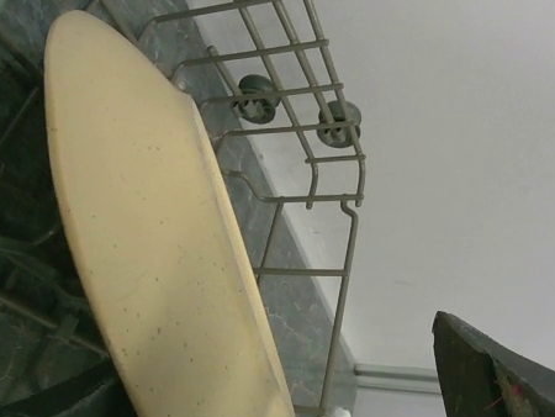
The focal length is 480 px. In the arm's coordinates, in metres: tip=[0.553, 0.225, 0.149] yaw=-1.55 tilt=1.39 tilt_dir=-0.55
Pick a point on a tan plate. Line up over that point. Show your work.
Tan plate: pixel (148, 218)
Going straight down, the gripper lands at: (18, 323)
Gap right in the picture ≈ -0.054 m, after correcting for the viewing angle (in raw pixels, the point is right of the landing spot)
Gap up in the picture ≈ 0.025 m
Picture right, in the arm's axes = (cos(yaw), sin(yaw)) = (cos(-1.55), sin(-1.55)) = (0.021, -1.000)
Picture up, in the arm's axes = (-sin(yaw), cos(yaw)) = (1.000, 0.021)
Move = gap right × picture right + gap up × picture up = -0.054 × (0.021, -1.000) + 0.025 × (1.000, 0.021) = (0.024, 0.055) m
New position = tip + move = (0.553, 0.225) + (0.024, 0.055) = (0.577, 0.280) m
Distance to move = √(0.024² + 0.055²) = 0.060 m
Lined up already (within 0.02 m)? 0.060 ≥ 0.02, so no
